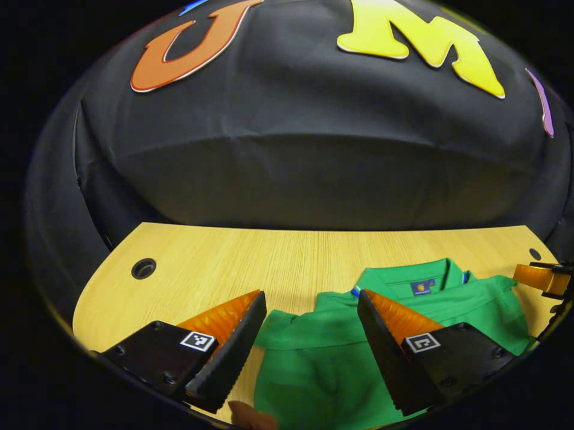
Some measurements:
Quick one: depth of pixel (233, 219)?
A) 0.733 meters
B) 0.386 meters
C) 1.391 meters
B

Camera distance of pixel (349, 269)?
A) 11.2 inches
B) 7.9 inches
A

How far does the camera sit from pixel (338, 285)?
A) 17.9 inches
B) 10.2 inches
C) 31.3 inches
B

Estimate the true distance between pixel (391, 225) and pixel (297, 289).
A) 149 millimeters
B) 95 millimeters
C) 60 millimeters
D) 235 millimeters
D

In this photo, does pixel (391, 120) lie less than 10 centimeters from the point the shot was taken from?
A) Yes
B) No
B

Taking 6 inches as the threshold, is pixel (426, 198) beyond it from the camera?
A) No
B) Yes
B

